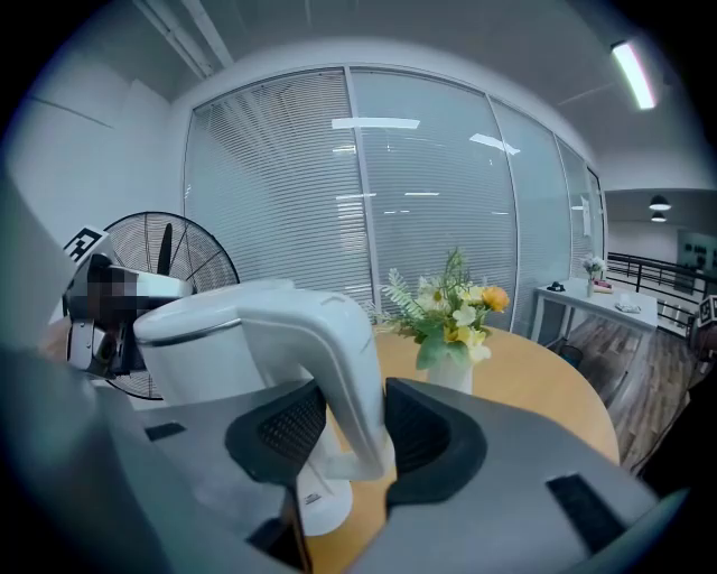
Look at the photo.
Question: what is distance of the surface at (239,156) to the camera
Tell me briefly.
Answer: Roughly 67.0 cm from the viewpoint.

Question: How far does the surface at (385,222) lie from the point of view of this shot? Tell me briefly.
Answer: 84.1 cm or so.

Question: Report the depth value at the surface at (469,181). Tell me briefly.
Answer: Somewhere near 80.7 cm.

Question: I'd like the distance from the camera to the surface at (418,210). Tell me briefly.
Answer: About 83.6 cm from the camera.

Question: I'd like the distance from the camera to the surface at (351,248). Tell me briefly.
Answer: Looks like 86.6 cm.

